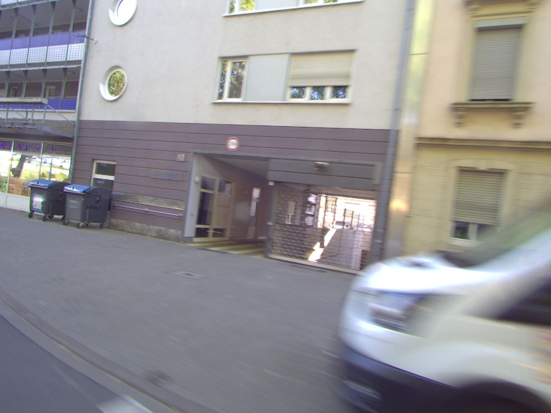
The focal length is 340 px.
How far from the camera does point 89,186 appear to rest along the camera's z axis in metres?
13.2

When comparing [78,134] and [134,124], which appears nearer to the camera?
[134,124]

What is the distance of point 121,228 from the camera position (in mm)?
12380

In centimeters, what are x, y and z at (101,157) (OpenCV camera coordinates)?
(-659, -177, 1304)

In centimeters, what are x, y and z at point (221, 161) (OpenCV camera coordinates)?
(-204, -161, 1289)

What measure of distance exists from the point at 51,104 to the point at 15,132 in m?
1.74

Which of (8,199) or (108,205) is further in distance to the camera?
(8,199)

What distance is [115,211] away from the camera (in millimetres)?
12542

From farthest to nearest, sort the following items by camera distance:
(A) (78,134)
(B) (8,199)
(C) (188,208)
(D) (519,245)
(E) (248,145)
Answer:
(B) (8,199) → (A) (78,134) → (C) (188,208) → (E) (248,145) → (D) (519,245)

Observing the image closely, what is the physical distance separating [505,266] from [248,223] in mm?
13859

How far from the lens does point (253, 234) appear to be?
16311mm

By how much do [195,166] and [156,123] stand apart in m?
2.16

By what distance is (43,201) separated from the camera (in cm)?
1245

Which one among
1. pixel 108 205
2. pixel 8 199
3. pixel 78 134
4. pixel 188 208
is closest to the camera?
pixel 188 208

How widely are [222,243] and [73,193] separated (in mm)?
5277

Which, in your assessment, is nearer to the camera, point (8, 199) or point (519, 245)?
point (519, 245)

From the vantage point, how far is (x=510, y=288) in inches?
71.0

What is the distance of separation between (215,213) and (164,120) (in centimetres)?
367

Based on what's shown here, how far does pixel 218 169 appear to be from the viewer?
12.7m

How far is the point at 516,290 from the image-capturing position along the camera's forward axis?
179cm

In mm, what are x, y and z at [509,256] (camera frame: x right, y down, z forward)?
(1426, 296, 2030)

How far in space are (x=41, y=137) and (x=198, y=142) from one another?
25.7 ft

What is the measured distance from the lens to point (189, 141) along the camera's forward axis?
1146 centimetres
